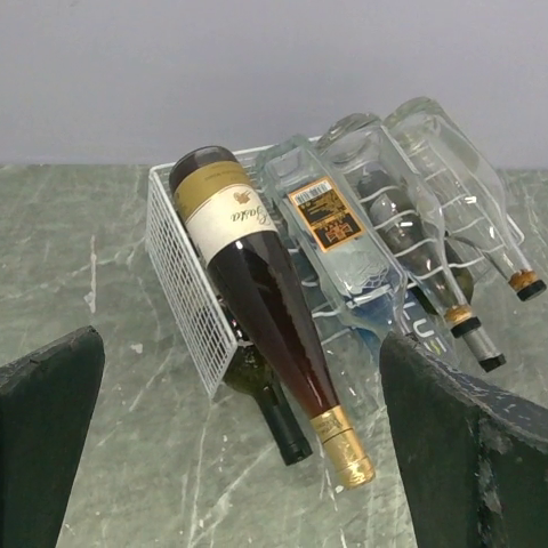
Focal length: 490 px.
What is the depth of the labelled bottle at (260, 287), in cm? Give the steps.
True span: about 32.0 cm
Opposite edges: (191, 152), (361, 484)
Apparent span = sqrt((361 - 191)^2 + (484 - 152)^2) = 373 px
Distance from the camera = focal length * true span / apparent span = 490 * 32.0 / 373 = 42.0 cm
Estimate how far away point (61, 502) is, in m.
0.12
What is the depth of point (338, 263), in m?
0.45
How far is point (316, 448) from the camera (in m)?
0.53
